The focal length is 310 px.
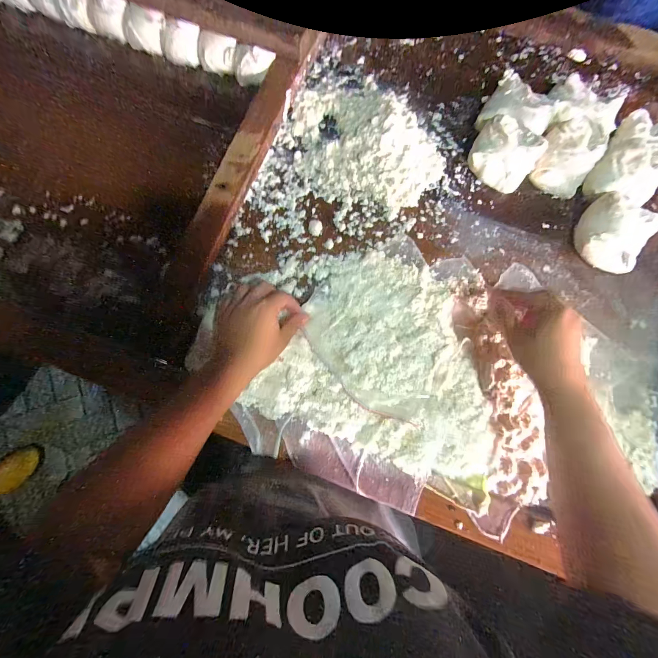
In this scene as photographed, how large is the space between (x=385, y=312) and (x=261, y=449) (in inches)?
8.51

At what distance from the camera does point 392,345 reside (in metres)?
0.368

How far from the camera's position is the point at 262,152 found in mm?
418

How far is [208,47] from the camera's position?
0.446 metres

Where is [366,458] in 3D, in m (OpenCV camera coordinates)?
(0.042, 0.144, 0.343)

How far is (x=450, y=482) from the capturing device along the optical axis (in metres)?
0.342

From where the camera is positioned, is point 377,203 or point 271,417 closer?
point 271,417

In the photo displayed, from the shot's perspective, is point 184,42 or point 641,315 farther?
point 184,42

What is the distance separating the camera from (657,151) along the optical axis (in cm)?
41.1

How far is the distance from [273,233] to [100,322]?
246 millimetres

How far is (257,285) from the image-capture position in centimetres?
35.8

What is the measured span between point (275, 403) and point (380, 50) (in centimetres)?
55.1

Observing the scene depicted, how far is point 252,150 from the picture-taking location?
40.9 centimetres

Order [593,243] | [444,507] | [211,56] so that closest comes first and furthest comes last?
[444,507], [593,243], [211,56]

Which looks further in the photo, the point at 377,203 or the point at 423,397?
the point at 377,203

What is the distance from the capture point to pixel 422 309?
1.257 ft

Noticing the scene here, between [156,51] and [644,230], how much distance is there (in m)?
0.722

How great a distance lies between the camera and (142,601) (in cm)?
18.1

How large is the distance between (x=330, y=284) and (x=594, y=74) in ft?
1.744

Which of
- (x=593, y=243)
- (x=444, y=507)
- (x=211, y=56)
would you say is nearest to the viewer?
(x=444, y=507)

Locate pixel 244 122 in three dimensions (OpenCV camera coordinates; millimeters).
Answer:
(-111, -273, 409)

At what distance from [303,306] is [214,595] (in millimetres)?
278

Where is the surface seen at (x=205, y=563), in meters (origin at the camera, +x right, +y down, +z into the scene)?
(-0.083, 0.157, 0.207)
